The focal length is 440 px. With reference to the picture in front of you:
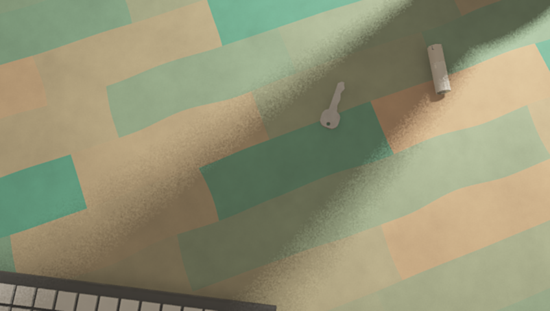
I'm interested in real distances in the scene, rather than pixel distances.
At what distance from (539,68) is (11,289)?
0.559 metres

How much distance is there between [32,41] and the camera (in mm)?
464

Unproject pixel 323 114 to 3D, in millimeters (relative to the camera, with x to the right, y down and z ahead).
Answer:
(50, -42, 449)

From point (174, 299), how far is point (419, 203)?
0.249 meters

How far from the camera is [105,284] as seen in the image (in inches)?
16.10

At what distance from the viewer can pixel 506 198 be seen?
43.7 centimetres

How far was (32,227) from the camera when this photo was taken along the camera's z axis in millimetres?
427

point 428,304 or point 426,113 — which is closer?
point 428,304

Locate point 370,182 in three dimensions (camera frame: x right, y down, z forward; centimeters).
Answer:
(9.4, 2.7, 43.9)

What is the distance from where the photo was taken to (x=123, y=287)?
40.7 centimetres

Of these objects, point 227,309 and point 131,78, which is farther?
point 131,78

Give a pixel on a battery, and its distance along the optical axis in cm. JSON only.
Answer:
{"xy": [438, 69], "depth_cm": 44.9}

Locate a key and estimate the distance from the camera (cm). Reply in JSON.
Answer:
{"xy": [332, 112], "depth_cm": 45.0}

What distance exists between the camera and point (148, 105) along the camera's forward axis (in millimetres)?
452

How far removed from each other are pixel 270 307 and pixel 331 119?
0.625 ft

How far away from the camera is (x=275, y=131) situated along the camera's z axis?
448 mm

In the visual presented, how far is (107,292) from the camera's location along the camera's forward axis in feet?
1.321

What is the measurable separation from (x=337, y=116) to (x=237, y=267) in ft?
0.585
